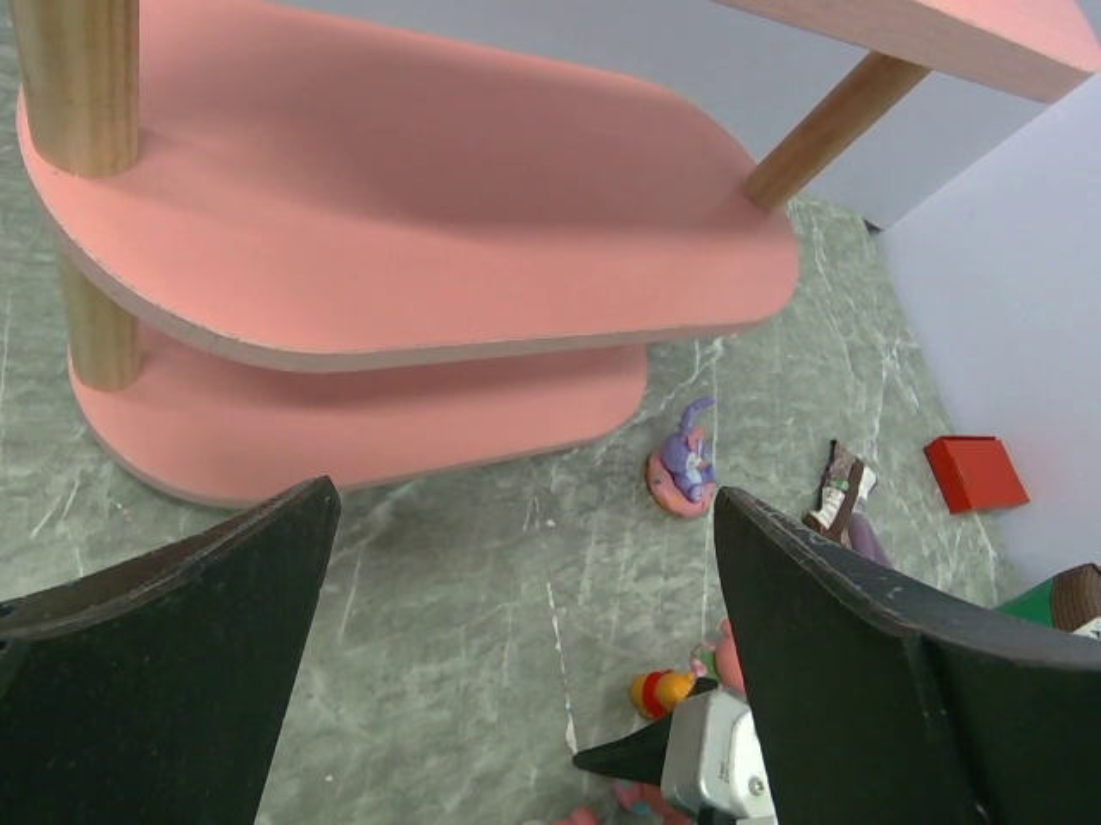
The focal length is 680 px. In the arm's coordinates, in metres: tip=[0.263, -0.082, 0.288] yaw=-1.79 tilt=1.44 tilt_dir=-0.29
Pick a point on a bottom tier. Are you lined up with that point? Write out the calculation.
Bottom tier: at (215, 430)
Going straight down, the gripper lands at: (290, 681)
Offset right in the image ≈ -0.070 m
Offset up in the image ≈ 0.121 m
Image right, in the arm's axes = (cos(yaw), sin(yaw)) = (cos(-1.79), sin(-1.79)) = (-0.217, -0.976)
Image up, in the arm's axes = (-sin(yaw), cos(yaw)) = (0.976, -0.217)
Move = offset right · image right + offset up · image up = -0.070 · (-0.217, -0.976) + 0.121 · (0.976, -0.217) = (0.133, 0.042) m
Goal = tip + move = (0.263, -0.082) + (0.133, 0.042) = (0.396, -0.040) m
Length of the move = √(0.133² + 0.042²) = 0.139 m
Lined up (within 0.02 m)? 0.139 ≥ 0.02, so no
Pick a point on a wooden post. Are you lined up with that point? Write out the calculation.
Wooden post: at (881, 78)
Going straight down, the gripper lands at: (290, 681)
Offset right in the image ≈ 0.187 m
Offset up in the image ≈ 0.269 m
Image right, in the arm's axes = (cos(yaw), sin(yaw)) = (cos(-1.79), sin(-1.79)) = (-0.217, -0.976)
Image up, in the arm's axes = (-sin(yaw), cos(yaw)) = (0.976, -0.217)
Move = offset right · image right + offset up · image up = 0.187 · (-0.217, -0.976) + 0.269 · (0.976, -0.217) = (0.222, -0.241) m
Goal = tip + move = (0.263, -0.082) + (0.222, -0.241) = (0.485, -0.323) m
Length of the move = √(0.222² + (-0.241)²) = 0.328 m
Lined up (within 0.02 m)? 0.328 ≥ 0.02, so no
